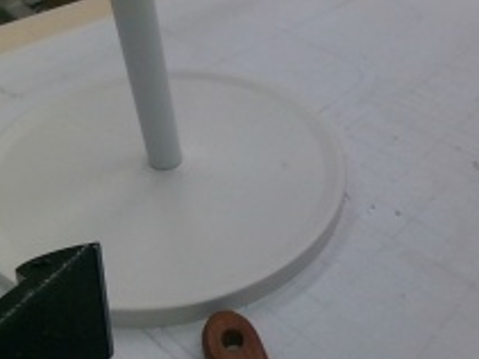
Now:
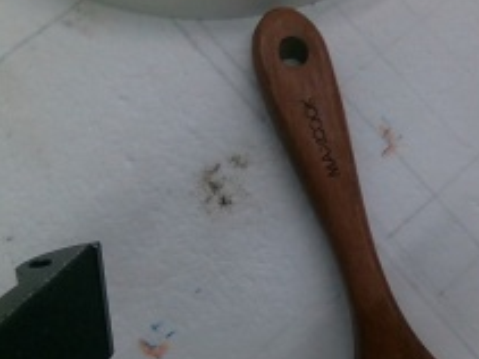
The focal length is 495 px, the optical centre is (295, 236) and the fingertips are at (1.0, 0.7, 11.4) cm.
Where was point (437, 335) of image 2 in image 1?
out of view
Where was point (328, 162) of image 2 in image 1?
out of view
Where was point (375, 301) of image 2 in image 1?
out of view
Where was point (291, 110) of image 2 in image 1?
out of view
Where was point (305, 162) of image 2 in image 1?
out of view
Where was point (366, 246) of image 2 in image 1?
out of view
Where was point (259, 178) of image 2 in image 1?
out of view
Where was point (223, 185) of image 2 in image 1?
out of view
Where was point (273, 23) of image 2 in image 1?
[216, 322]
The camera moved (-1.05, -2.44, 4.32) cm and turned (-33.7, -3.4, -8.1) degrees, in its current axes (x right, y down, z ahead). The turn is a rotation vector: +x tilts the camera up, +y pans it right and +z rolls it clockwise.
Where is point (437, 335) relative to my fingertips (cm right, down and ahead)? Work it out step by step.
In image 1: out of view, so can't triangulate
Estimated depth: about 15.0 cm
Right of the camera = (x - centre x) * depth / focal length = (437 - 295) * 15.0 / 495 = 4.3 cm
Down from the camera = (y - centre y) * depth / focal length = (335 - 236) * 15.0 / 495 = 3.0 cm
Offset = (right, down, depth) - fingertips = (4.3, 3.0, 15.0) - (1.0, 0.7, 11.4) = (3.3, 2.3, 3.6) cm
Is that point where the fingertips would close? no
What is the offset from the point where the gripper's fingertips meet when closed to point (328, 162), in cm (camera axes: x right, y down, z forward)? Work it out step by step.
In image 1: out of view, so can't triangulate
Estimated depth: about 14.3 cm
Right of the camera = (x - centre x) * depth / focal length = (328 - 295) * 14.3 / 495 = 1.0 cm
Down from the camera = (y - centre y) * depth / focal length = (162 - 236) * 14.3 / 495 = -2.1 cm
Offset = (right, down, depth) - fingertips = (1.0, -2.1, 14.3) - (1.0, 0.7, 11.4) = (0.0, -2.8, 2.9) cm
Is that point where the fingertips would close? no
